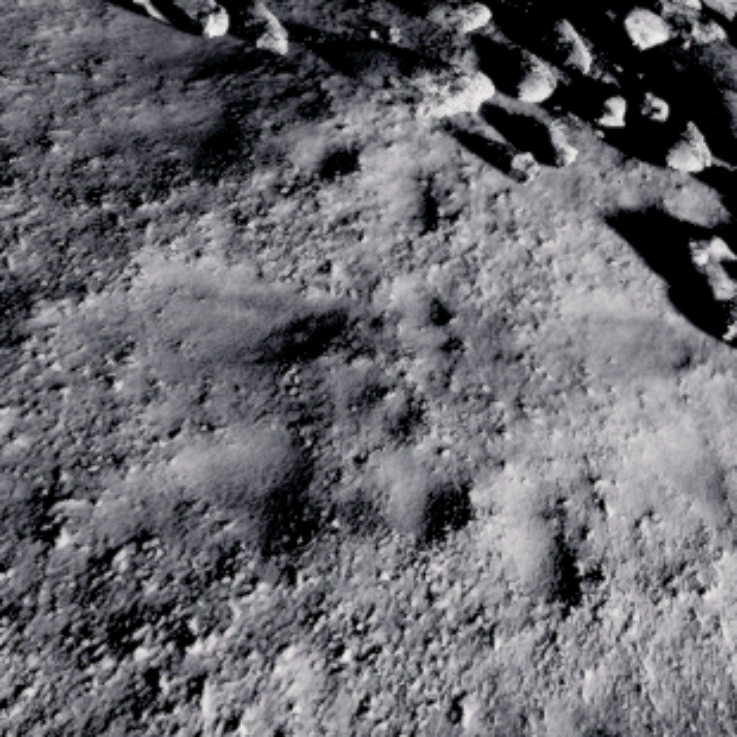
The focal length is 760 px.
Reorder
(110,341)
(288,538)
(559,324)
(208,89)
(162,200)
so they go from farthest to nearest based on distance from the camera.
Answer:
(208,89), (559,324), (162,200), (110,341), (288,538)

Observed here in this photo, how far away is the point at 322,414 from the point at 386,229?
2617 mm

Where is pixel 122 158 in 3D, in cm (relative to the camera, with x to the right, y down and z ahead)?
(-222, -186, 745)

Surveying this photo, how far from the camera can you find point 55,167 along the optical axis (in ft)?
23.4

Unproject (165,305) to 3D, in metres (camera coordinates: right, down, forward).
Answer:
(-1.60, -0.45, 6.30)

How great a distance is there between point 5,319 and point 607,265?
613cm

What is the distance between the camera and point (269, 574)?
4.75 metres

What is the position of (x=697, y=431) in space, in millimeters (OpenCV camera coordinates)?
(3258, 645, 7305)

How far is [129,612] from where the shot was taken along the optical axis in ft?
14.2

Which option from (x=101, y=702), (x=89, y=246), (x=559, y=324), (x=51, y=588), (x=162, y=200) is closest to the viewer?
(x=101, y=702)

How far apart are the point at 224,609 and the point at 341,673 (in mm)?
804

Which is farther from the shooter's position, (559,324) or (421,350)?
(559,324)

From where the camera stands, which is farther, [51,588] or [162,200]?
[162,200]

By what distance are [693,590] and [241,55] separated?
7400 mm

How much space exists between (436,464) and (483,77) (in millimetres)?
5930

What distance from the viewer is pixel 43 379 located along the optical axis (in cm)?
541

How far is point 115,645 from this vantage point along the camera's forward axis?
4161 mm

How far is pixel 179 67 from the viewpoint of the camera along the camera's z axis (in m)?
8.74

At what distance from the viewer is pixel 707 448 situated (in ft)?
23.6

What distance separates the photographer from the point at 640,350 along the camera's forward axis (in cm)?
786

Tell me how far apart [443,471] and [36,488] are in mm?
2829

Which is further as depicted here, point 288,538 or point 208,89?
point 208,89

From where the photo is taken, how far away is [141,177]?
7.31 m
